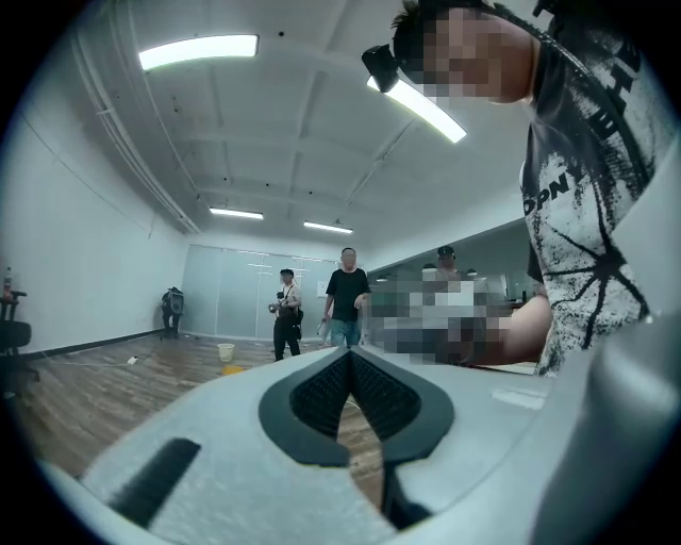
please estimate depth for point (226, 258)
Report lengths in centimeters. 388.2cm
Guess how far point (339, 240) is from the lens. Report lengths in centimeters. 544.0cm
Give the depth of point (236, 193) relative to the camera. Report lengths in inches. 132.9in
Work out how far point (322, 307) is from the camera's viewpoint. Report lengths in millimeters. 4772mm
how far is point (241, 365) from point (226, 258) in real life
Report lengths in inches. 119.5in
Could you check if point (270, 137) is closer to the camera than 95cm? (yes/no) No
